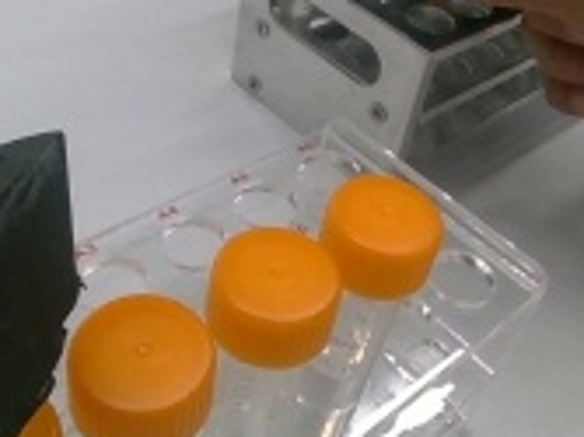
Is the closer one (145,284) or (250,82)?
(145,284)

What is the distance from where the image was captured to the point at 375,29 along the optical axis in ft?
0.917

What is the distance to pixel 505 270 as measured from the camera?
20.0 cm

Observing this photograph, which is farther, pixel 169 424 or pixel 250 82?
pixel 250 82

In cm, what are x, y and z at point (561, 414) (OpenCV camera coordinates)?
(8.8, 6.4, 25.7)

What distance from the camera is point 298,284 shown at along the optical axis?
11.9 cm

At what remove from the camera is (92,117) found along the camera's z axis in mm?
330

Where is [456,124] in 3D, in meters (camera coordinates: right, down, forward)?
(0.070, -0.041, 0.327)

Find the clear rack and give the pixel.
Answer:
(435, 354)

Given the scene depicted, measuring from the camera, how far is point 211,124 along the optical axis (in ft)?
1.107

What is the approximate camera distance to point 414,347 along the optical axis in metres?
0.180

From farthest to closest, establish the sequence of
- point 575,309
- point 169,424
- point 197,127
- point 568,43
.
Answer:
point 197,127
point 575,309
point 568,43
point 169,424

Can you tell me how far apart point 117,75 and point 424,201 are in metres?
0.250

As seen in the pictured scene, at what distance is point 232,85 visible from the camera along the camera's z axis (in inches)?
14.14

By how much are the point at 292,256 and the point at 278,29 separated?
0.715ft

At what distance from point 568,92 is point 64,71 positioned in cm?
22.1

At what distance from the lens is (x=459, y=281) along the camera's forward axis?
19.6cm
